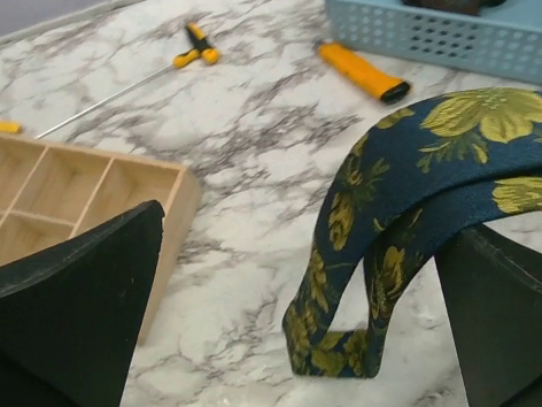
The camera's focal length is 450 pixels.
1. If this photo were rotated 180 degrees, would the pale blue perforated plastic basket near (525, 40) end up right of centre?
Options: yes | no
no
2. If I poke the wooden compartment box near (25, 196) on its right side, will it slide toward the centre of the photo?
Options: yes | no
no
